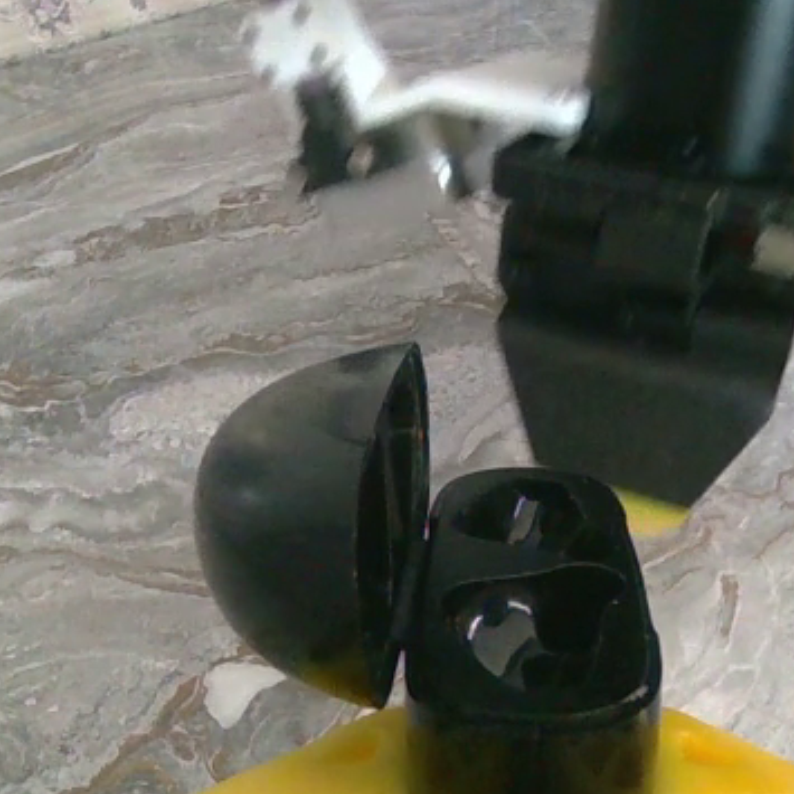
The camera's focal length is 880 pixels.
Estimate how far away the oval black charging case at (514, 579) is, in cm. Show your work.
Real size ≈ 3.0 cm
Edges: (359, 703), (616, 498)
Size in the image = √((616 − 359)² + (703 − 498)²) = 329 px
Distance from the camera = focal length × real size ÷ size in the image = 880 × 3.0 ÷ 329 = 8.0 cm
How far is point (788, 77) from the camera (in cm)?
15.9
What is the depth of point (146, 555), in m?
0.27
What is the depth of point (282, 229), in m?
0.41
